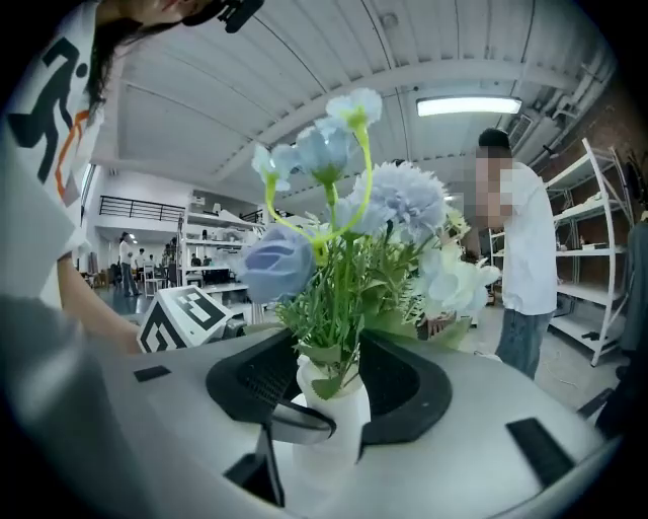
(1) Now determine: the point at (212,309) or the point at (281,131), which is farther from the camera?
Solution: point at (281,131)
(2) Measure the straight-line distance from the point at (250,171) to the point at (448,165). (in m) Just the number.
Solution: 3.97
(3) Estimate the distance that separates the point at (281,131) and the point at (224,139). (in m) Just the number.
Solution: 0.96
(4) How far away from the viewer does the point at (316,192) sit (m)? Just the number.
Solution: 3.81
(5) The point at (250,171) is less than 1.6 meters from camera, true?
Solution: No.
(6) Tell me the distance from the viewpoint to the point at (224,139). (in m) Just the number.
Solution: 1.71
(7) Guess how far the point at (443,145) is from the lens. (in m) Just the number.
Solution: 1.86
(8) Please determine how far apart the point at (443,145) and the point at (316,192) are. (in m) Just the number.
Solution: 2.95
